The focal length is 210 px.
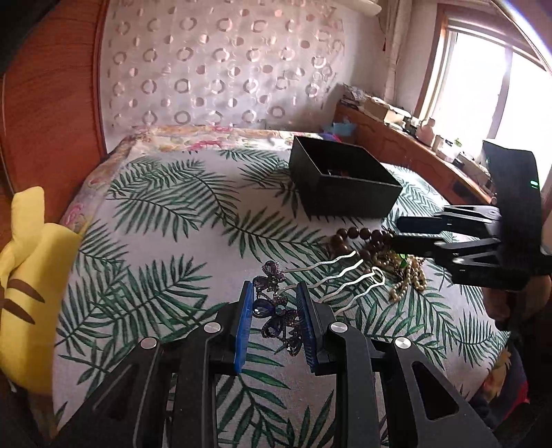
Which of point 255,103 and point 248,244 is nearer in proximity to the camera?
point 248,244

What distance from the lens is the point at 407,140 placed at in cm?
127.7

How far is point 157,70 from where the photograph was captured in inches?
48.89

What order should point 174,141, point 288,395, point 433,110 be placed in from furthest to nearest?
point 433,110 > point 174,141 > point 288,395

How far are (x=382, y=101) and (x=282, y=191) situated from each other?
6.498ft

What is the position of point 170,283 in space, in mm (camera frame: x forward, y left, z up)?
(162, 89, -42)

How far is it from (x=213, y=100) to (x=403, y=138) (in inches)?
66.73

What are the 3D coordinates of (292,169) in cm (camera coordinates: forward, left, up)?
(31.8, -2.5, 10.2)

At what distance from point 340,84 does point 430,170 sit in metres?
1.396

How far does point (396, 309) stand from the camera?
0.176 metres

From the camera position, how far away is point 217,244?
0.663 feet

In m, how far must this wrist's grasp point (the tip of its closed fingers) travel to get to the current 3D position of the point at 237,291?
0.052

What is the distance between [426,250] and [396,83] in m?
2.385

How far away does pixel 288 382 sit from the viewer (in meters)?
0.122

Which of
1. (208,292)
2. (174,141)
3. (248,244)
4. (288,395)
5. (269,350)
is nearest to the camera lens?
(288,395)

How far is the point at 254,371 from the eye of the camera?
125mm

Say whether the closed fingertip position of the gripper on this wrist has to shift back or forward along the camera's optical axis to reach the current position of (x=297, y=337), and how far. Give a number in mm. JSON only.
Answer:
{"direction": "back", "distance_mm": 22}

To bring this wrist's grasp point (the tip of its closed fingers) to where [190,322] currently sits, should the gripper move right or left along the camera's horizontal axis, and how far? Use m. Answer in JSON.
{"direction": "left", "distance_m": 0.064}

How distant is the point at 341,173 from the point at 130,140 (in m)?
1.214

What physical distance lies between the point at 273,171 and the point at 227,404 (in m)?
0.309

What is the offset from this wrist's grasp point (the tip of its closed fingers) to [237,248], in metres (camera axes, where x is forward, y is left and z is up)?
(0.072, 0.037, 0.021)

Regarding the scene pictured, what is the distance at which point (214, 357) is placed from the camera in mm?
65

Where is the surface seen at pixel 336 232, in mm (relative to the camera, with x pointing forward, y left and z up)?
(232, -68, 3)

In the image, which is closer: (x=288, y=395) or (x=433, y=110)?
(x=288, y=395)

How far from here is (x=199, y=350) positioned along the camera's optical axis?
0.064 m

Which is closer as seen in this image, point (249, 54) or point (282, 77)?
point (249, 54)

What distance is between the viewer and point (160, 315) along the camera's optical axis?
0.460 feet
